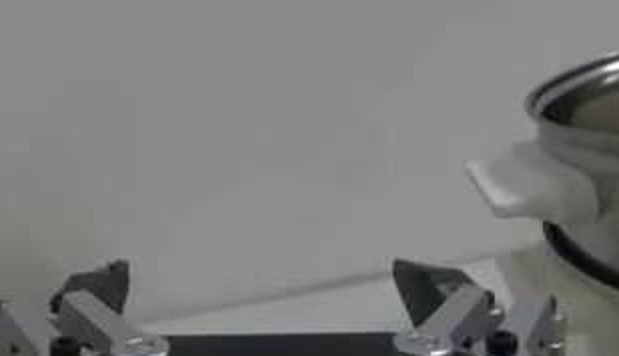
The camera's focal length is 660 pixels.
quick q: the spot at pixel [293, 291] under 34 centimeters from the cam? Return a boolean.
False
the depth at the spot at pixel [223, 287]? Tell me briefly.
Its depth is about 74.2 centimeters.
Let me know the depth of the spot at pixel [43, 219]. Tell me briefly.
Somewhere near 71.2 centimeters.
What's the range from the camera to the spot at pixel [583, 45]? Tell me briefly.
Looks like 67.5 centimeters.
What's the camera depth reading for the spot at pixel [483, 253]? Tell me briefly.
73.9 centimeters, roughly.
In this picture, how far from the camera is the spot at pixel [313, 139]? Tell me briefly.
Somewhere near 69.6 centimeters.
